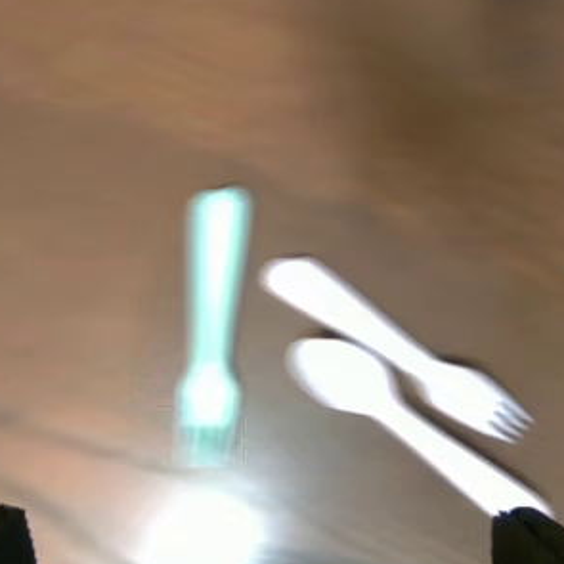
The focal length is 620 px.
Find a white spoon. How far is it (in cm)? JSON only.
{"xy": [339, 373], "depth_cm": 35.5}
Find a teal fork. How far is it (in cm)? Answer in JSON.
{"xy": [220, 207], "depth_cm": 36.2}
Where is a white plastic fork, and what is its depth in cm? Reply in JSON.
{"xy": [463, 392], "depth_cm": 35.1}
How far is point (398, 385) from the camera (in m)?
0.35
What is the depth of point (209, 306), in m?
0.36
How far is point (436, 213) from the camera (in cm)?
35.4
